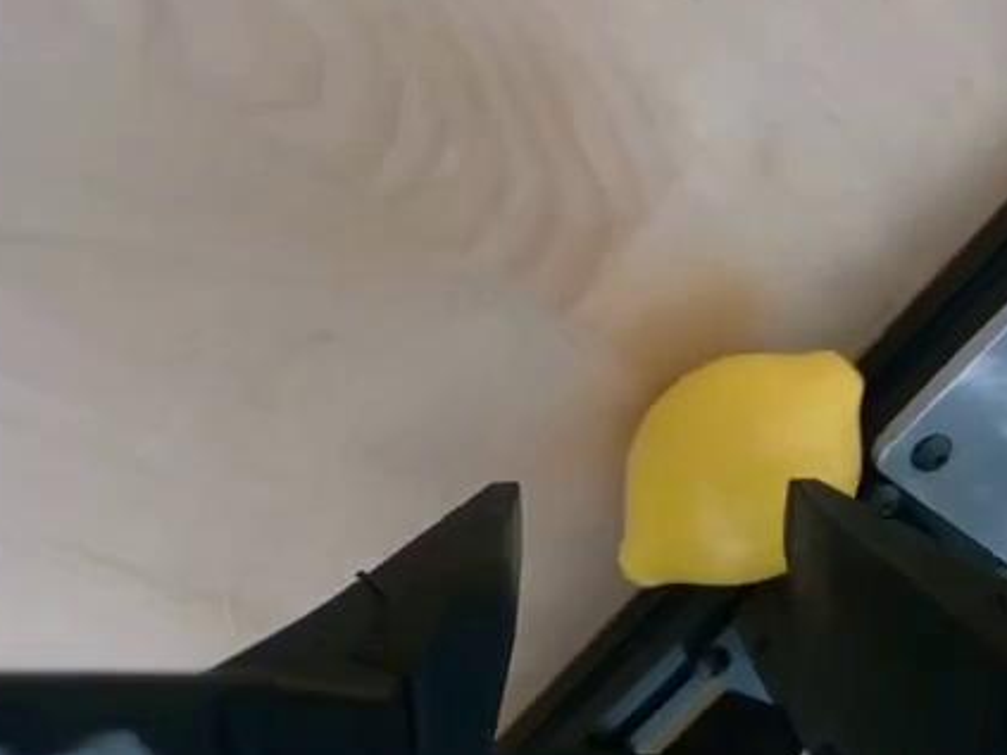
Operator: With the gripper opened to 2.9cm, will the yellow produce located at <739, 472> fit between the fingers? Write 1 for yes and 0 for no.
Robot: 0
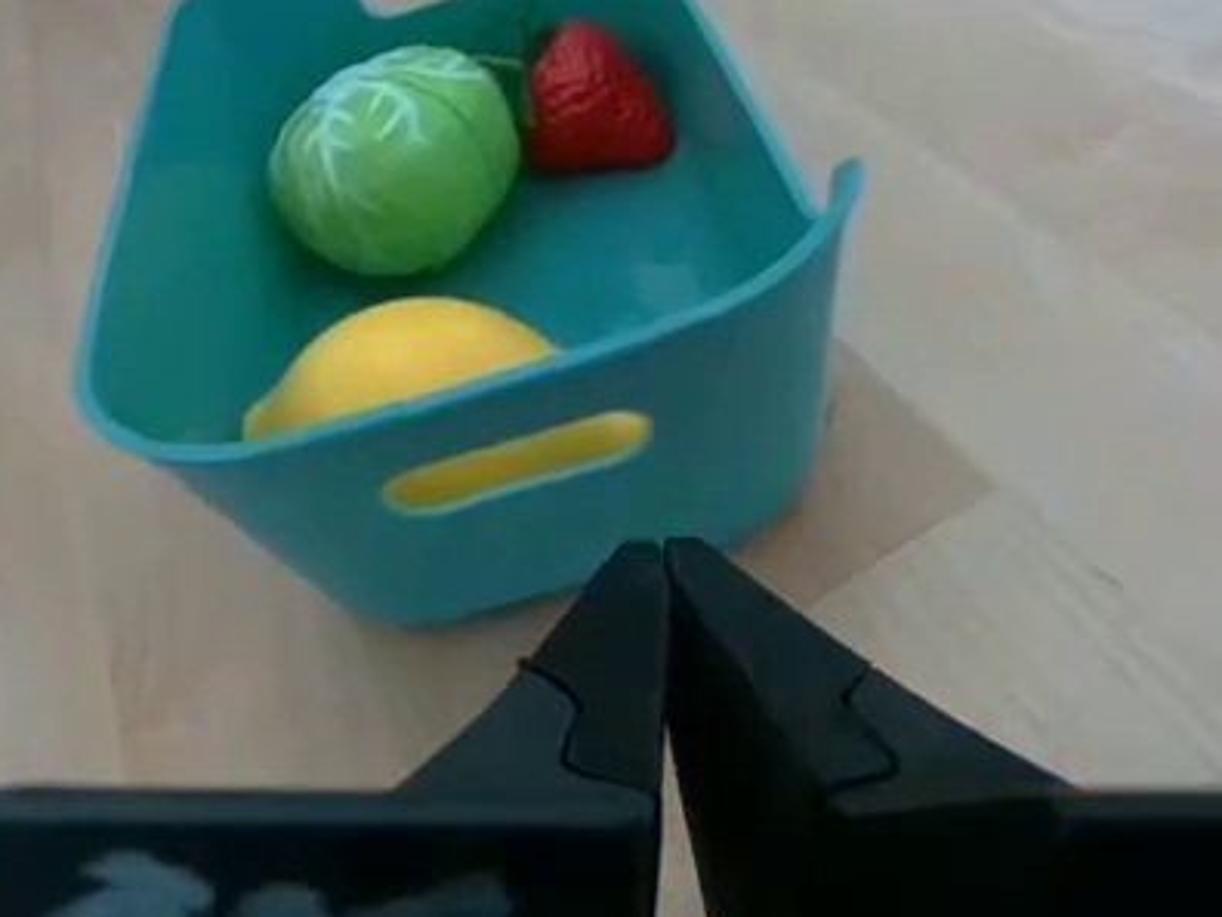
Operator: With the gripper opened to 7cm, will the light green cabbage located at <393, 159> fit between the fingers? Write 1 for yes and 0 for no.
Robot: 1
